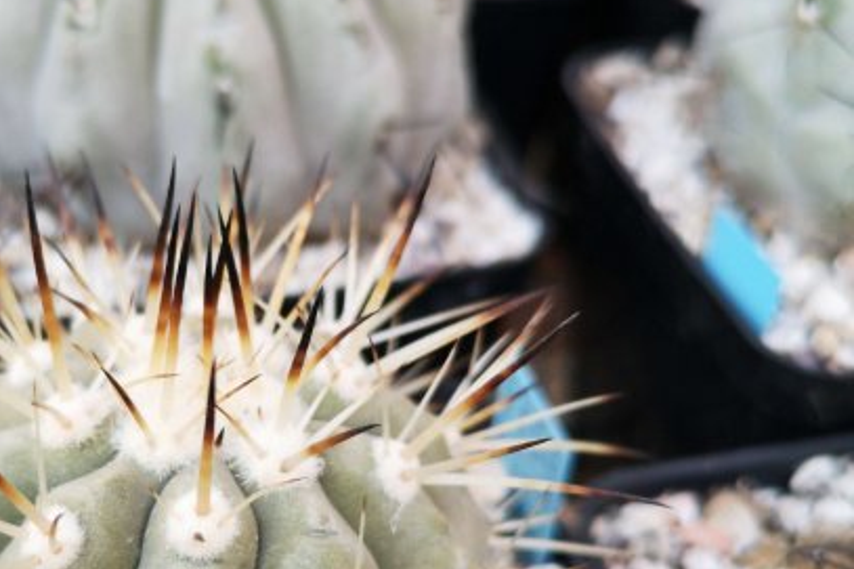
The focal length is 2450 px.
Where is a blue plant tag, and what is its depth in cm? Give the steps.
Location: (536, 458)
Edges: (525, 364), (544, 559)
Size in pixels = sqrt((544 - 525)^2 + (559 - 364)^2) = 196 px
True size ≈ 2.3 cm
Depth = focal length * true size / size in pixels = 2450 * 2.3 / 196 = 28.8 cm
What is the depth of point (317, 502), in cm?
23.7
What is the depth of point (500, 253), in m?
0.356
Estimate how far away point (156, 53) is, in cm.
33.5
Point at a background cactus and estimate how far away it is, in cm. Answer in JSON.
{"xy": [219, 28], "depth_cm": 32.7}
